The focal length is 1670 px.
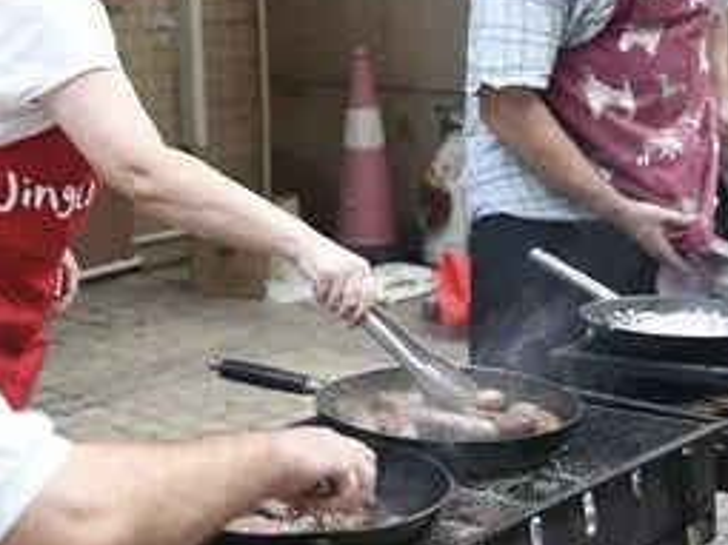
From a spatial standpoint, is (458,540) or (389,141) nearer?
(458,540)

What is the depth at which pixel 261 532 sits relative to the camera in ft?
7.19

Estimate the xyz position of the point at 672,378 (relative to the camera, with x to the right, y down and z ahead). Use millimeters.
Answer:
(560, 192, 3123)

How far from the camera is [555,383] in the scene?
3060 mm

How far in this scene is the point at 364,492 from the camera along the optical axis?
2078mm

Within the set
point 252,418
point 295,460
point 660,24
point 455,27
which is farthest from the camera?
point 455,27

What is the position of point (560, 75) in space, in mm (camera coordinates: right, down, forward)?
(437, -439, 3761)

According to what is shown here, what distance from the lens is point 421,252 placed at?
7.89m

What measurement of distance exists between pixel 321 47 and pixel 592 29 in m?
4.67

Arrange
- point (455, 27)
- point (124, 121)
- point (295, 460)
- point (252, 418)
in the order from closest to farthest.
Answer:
point (295, 460) < point (124, 121) < point (252, 418) < point (455, 27)

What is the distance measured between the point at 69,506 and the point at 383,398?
4.22 ft

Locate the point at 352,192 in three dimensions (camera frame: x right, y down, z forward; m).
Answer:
(-0.06, -0.38, 8.01)

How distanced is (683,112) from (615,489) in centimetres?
151

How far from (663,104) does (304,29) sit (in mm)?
4718

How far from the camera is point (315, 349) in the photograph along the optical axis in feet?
21.7

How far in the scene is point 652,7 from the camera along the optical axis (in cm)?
370

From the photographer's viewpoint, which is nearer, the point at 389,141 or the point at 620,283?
the point at 620,283

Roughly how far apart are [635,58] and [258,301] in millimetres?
3940

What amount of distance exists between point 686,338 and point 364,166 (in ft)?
16.2

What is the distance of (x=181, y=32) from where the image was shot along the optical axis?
26.4 ft

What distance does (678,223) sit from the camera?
148 inches

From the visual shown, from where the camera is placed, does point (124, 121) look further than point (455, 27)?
No

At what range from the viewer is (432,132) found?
7.88 meters
